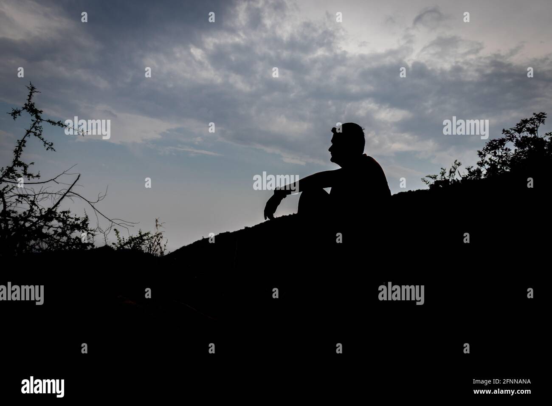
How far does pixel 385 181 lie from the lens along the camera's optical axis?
3387mm

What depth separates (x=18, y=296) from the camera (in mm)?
3381

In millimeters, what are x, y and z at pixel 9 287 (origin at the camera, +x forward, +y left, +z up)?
(3545, 2800, -890)

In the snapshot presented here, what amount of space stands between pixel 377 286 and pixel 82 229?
4.30 m

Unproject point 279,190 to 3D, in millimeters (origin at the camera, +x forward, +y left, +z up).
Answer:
(3934, -42, 146)

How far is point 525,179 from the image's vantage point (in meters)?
9.24

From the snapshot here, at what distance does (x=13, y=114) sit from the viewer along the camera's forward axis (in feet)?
15.8

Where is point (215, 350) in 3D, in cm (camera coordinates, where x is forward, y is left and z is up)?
(298, 53, -130)

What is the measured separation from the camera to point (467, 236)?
24.3ft

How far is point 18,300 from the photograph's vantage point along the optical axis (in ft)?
10.9

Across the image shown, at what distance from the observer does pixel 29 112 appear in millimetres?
4953

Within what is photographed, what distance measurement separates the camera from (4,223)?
4.47 meters
